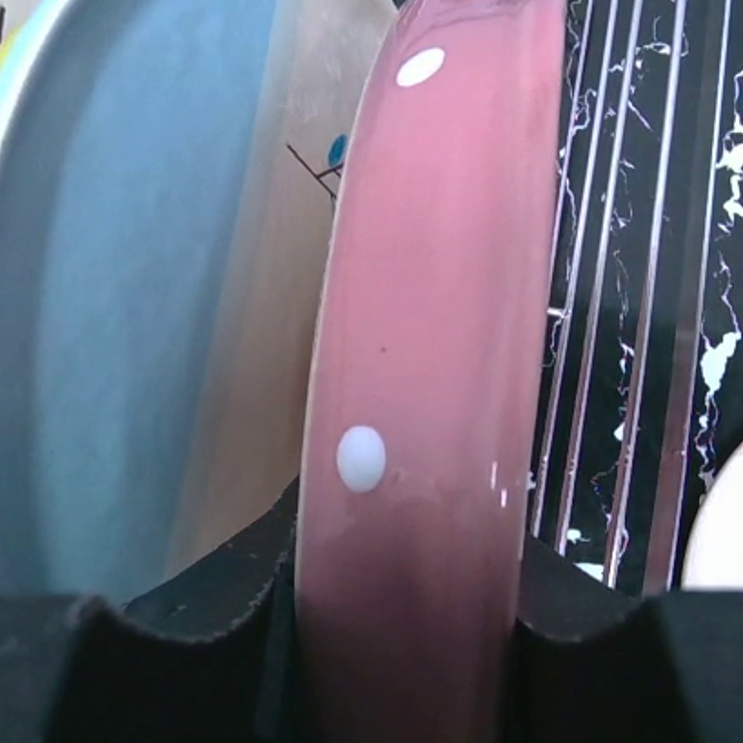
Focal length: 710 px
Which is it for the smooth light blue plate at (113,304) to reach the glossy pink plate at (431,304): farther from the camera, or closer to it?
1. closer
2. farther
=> 1
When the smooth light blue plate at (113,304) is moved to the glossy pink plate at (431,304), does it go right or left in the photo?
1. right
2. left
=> 1
